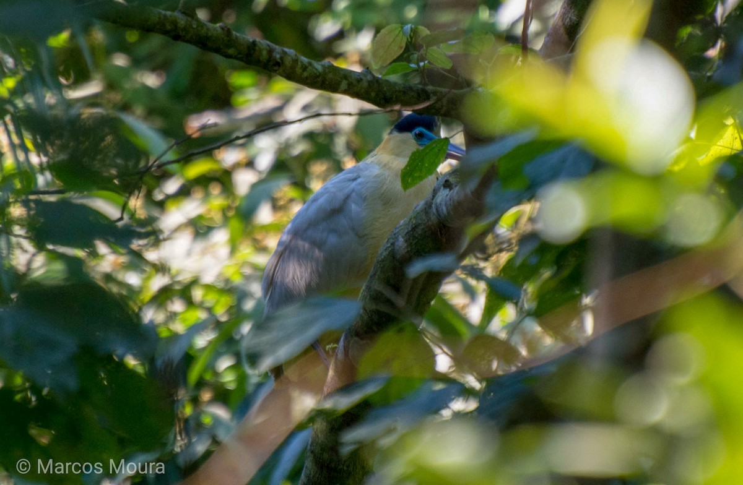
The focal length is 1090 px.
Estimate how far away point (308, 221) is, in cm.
179.5
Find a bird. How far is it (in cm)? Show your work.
Pixel: (348, 222)
Edge pixels: (272, 373), (434, 117)
Size in the image = √((434 - 272)² + (373 - 117)²) = 303 px
Real size ≈ 49.8 cm
Distance = focal length × real size / size in the image = 1090 × 49.8 / 303 = 179.1 cm
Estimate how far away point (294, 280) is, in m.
1.784
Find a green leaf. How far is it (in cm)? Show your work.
Pixel: (286, 325)
Edge pixels: (246, 354), (357, 302)
Size in the image = √((357 - 246)² + (354 - 302)²) = 123 px
Real size ≈ 11.2 cm
Distance = focal length × real size / size in the image = 1090 × 11.2 / 123 = 99.3 cm
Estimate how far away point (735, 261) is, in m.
0.746
